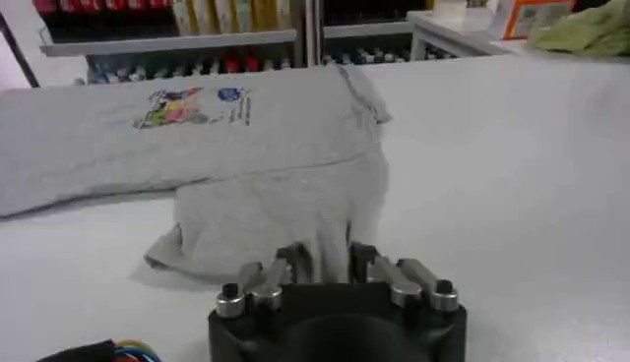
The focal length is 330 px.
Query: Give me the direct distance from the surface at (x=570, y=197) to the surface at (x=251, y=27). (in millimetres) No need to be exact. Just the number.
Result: 1175
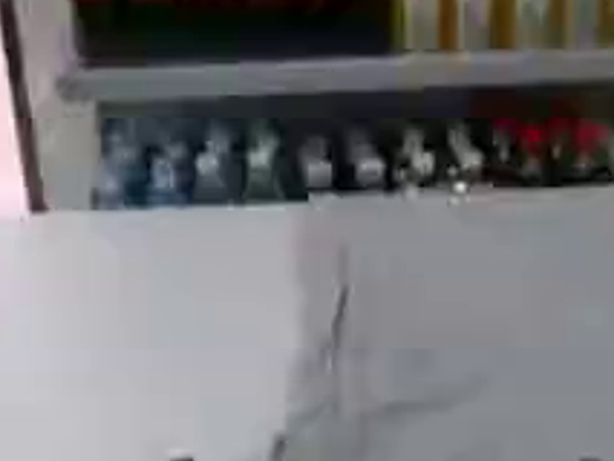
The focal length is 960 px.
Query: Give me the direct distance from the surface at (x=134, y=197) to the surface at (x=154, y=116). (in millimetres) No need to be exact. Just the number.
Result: 225
